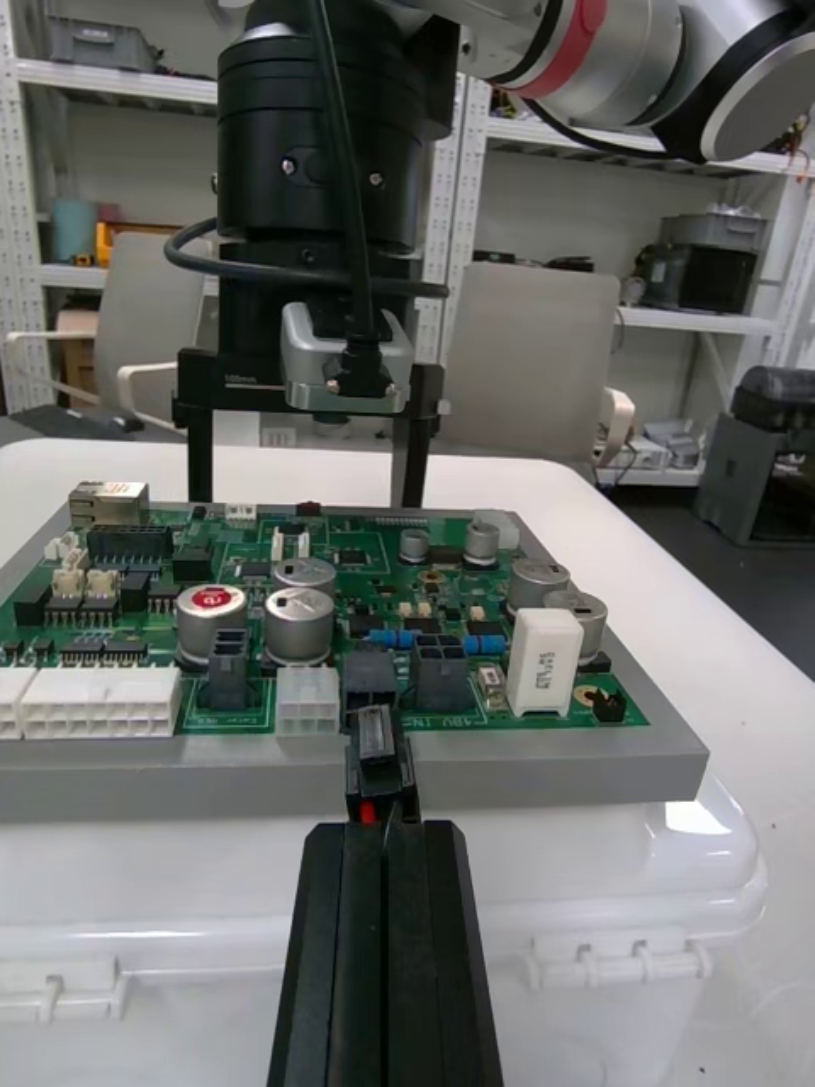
### What would a ruler say the white relay block at <544, 658> is, lengthwise (inches)?
roughly 1.0 inches

### I want to know how far the white connector at <55, 704> is from the camera. In inches, please.
roughly 5.6 inches

### I need the width of the white relay block at <544, 658>. In inches, please.
roughly 0.6 inches

